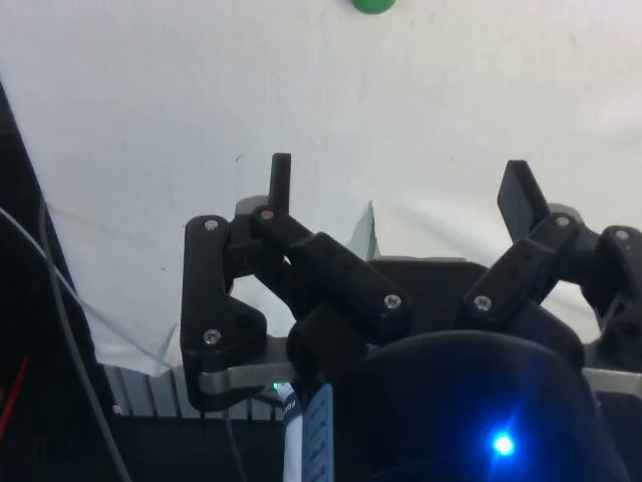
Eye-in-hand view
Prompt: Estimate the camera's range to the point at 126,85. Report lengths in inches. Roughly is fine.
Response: 23 inches.

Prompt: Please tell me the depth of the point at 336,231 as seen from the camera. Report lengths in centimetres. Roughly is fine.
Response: 73 centimetres.

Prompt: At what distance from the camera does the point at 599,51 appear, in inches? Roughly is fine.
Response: 22 inches.

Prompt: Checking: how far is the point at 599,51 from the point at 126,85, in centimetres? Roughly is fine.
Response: 45 centimetres.

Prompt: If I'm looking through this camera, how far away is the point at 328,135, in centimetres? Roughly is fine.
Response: 63 centimetres.

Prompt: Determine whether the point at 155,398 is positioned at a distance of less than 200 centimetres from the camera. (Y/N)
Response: Y.

